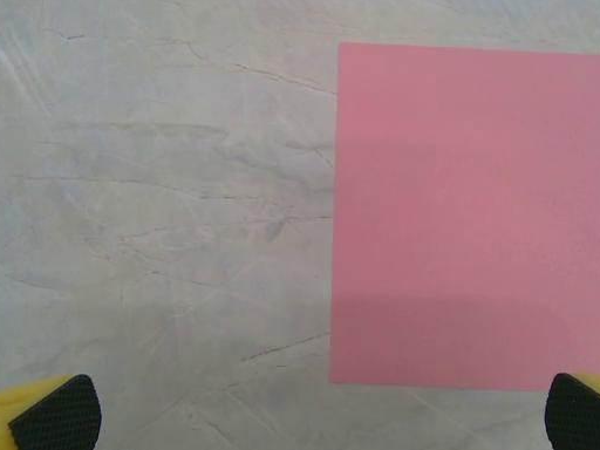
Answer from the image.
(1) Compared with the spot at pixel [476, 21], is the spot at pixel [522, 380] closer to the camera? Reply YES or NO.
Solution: YES
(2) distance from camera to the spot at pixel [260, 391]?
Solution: From the lens, the spot at pixel [260, 391] is about 0.145 m away.
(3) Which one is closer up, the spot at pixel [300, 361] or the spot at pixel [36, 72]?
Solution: Of the spot at pixel [300, 361] and the spot at pixel [36, 72], the camera is closer to the spot at pixel [300, 361].
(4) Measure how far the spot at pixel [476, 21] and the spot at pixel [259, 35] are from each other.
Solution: In the real scene, the spot at pixel [476, 21] and the spot at pixel [259, 35] are separated by 0.130 m, point to point.
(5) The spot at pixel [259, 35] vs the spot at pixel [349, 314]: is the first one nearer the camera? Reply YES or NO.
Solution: NO
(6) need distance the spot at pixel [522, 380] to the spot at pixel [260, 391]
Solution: Measured in 3D, the distance from the spot at pixel [522, 380] to the spot at pixel [260, 391] is 0.084 m.
